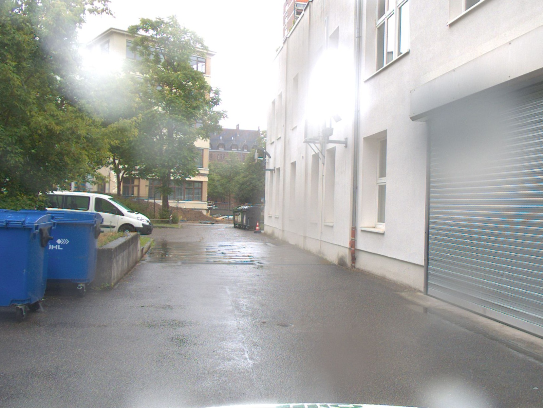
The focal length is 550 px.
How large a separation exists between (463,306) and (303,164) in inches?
476

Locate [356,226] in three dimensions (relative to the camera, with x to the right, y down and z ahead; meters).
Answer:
(2.30, 0.58, 14.70)

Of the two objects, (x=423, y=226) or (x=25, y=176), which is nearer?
(x=423, y=226)

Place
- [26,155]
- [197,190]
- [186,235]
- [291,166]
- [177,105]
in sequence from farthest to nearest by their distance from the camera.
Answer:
[197,190] → [177,105] → [186,235] → [291,166] → [26,155]

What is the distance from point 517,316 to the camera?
7576 mm

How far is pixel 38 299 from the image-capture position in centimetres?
729

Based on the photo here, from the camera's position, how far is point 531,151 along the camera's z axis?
735 cm

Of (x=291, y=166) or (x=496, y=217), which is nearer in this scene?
(x=496, y=217)

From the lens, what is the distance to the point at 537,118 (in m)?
7.23

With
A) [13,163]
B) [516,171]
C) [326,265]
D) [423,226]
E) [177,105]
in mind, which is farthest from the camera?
[177,105]

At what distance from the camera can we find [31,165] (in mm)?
13865

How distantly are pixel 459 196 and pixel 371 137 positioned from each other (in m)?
5.25

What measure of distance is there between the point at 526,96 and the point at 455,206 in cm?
243

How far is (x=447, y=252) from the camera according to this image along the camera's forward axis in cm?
972

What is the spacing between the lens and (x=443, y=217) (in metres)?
9.89

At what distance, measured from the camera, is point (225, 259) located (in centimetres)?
1701

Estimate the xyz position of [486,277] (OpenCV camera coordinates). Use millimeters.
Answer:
(3363, 1093, 8481)

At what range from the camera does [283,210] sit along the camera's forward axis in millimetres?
24589

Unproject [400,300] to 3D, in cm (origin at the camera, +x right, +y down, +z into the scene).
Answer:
(230, 164, 972)

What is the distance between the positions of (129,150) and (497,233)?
1327 inches

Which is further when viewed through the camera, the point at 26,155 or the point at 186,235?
the point at 186,235

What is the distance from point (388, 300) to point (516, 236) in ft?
9.17

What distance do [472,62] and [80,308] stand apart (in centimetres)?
687
